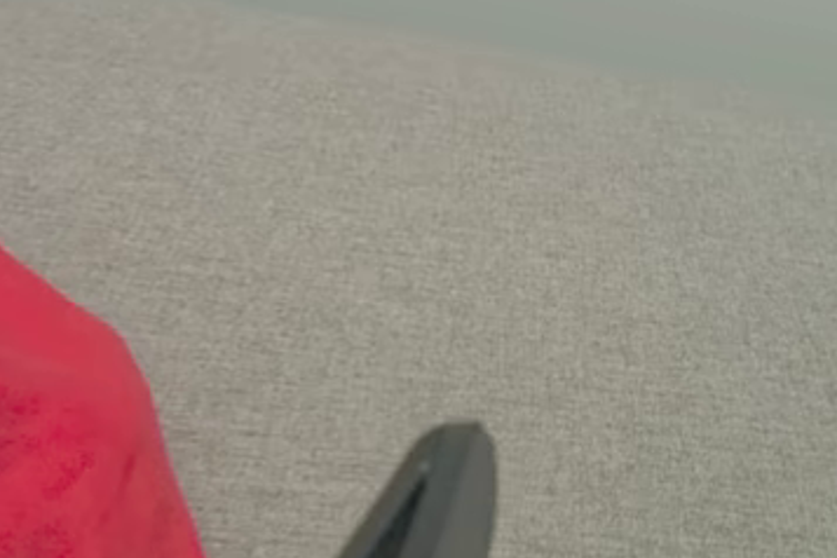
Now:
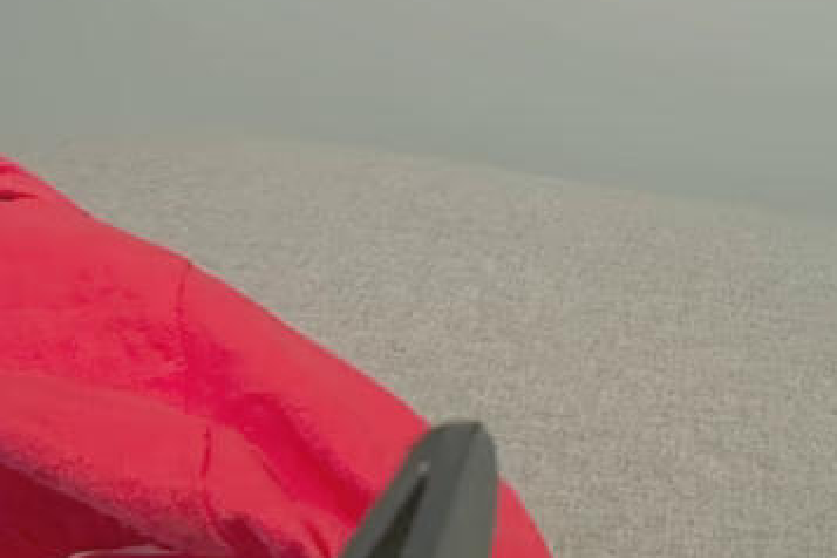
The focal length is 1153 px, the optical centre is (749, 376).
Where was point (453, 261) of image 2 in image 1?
[122, 93]
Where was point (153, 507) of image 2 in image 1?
out of view
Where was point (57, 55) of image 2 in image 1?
out of view
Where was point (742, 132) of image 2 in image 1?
out of view
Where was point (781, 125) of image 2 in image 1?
out of view
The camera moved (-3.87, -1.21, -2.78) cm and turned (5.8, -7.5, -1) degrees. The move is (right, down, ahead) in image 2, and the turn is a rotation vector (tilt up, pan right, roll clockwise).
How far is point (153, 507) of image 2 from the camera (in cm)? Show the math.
Match in image 1: out of view, so can't triangulate
Depth by eye ≈ 19.8 cm
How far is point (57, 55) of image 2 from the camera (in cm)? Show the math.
Match in image 1: out of view, so can't triangulate
Depth by eye ≈ 77.7 cm
